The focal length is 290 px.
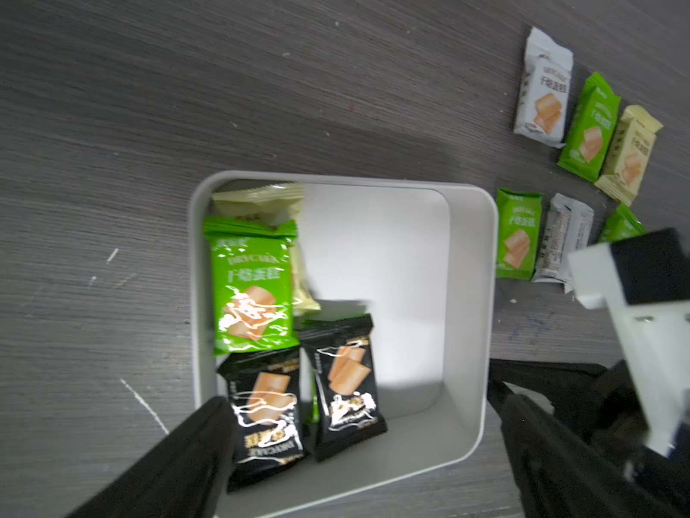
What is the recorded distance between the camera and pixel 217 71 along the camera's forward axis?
185 millimetres

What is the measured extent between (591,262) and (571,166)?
173mm

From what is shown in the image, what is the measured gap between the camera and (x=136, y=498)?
6.4cm

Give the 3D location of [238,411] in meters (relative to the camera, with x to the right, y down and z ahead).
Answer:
(-0.063, 0.086, 0.179)

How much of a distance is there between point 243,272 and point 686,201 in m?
0.510

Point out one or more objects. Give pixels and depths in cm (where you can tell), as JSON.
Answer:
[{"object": "storage box", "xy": [469, 314]}, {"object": "cookies", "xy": [253, 292], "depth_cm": 17.1}]

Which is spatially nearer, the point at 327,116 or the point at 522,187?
the point at 327,116

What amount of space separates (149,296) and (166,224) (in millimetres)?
45

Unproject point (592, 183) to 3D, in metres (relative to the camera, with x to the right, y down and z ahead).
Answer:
(0.250, -0.072, 0.278)

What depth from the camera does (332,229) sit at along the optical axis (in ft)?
0.712

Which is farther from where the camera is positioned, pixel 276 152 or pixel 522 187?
pixel 522 187

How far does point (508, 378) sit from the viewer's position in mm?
187

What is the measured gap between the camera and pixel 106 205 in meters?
0.180

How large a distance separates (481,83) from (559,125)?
7.9 cm

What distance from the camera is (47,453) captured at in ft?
0.626

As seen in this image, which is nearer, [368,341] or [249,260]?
[249,260]

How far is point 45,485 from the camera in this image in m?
0.193

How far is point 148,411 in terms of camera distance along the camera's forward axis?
7.98 inches
